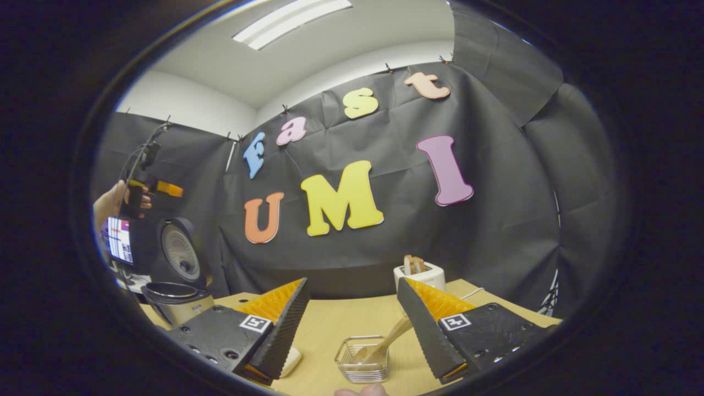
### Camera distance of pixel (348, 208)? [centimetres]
75.9 centimetres

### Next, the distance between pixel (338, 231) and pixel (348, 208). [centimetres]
11.8 centimetres

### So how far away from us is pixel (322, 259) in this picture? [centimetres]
76.9 centimetres

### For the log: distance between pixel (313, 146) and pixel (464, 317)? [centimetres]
99.2 centimetres

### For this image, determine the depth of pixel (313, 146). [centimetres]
89.8 centimetres

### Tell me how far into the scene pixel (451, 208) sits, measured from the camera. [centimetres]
59.3 centimetres

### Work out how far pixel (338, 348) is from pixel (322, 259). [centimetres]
46.9 centimetres

